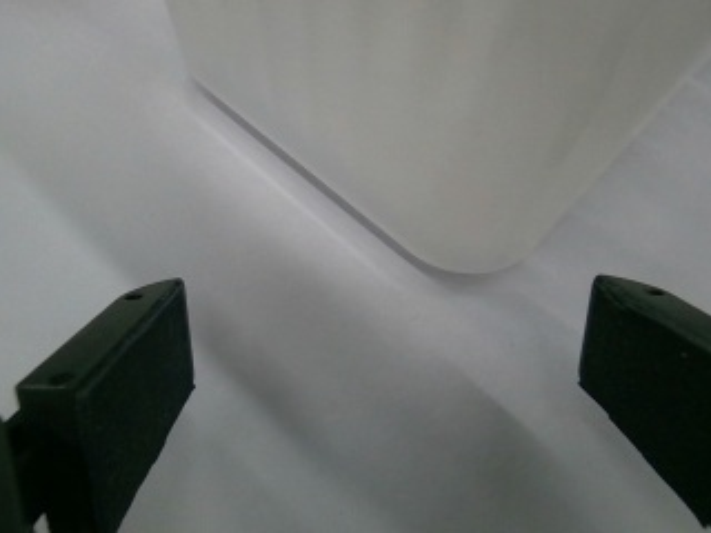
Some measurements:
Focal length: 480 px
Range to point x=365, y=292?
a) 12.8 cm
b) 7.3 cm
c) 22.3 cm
a) 12.8 cm
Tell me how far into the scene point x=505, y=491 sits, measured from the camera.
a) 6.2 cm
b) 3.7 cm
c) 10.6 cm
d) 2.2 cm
c) 10.6 cm
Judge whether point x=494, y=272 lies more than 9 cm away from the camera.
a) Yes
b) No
a) Yes
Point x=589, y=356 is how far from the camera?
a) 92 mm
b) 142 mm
a) 92 mm
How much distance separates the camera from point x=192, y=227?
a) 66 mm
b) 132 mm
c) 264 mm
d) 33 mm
b) 132 mm
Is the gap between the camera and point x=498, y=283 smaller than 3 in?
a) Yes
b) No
b) No
